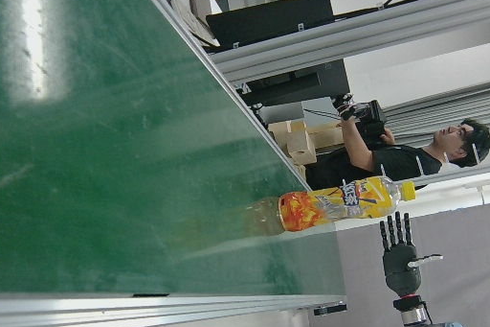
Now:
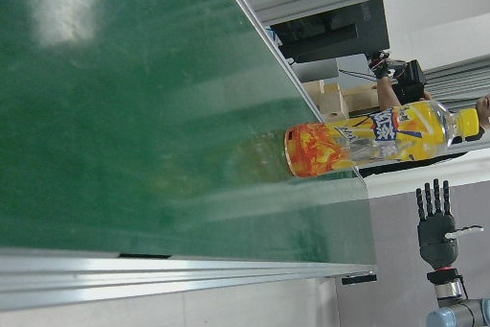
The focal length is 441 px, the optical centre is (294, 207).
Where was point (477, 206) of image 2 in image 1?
[437, 235]
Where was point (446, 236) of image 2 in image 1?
[409, 265]
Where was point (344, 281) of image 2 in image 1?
[315, 312]
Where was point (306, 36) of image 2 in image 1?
[273, 84]
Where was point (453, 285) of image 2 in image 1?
[418, 311]
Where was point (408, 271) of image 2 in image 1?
[376, 300]
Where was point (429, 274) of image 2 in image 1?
[395, 302]
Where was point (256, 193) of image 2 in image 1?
[235, 235]
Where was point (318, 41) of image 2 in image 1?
[284, 88]
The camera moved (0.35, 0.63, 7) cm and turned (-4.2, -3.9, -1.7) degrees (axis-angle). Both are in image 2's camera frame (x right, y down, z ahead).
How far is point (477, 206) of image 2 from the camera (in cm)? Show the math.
Same point in image 1: (437, 235)
Lens distortion: small
With the camera's turn undone = (437, 235) rotated by (4.2, 3.9, 1.7) degrees = (470, 208)
Disparity in x = 470 − 477 = -7 px, too small to triangulate
Estimated depth ≈ 167.4 cm
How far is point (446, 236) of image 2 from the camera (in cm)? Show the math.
Same point in image 1: (409, 265)
Lens distortion: small
With the camera's turn undone = (409, 265) rotated by (4.2, 3.9, 1.7) degrees = (439, 237)
Disparity in x = 439 − 446 = -7 px, too small to triangulate
Estimated depth ≈ 132.5 cm
